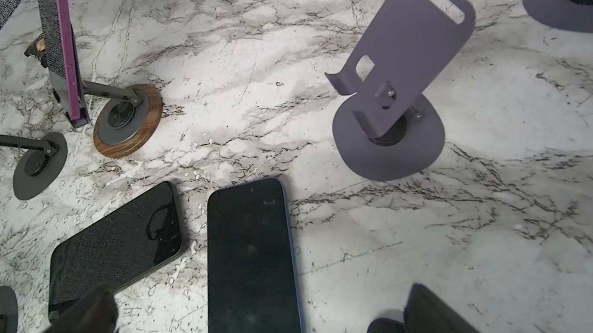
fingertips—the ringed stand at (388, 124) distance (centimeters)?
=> approximately 13.6 cm
